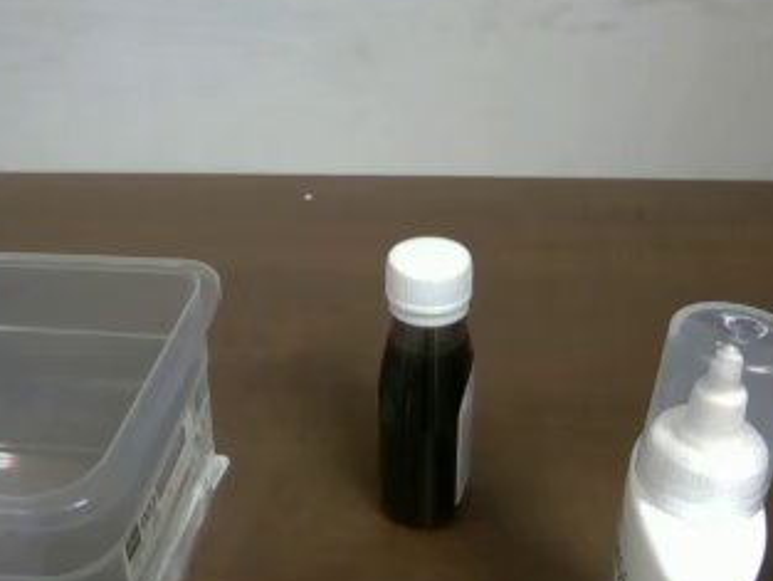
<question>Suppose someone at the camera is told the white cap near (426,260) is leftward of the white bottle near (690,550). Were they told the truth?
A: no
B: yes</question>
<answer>B</answer>
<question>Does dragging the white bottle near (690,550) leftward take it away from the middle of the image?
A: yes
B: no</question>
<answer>B</answer>
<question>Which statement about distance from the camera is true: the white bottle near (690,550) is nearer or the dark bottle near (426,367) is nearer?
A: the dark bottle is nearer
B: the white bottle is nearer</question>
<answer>B</answer>
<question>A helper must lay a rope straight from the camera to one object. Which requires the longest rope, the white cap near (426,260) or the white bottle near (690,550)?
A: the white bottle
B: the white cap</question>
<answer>B</answer>
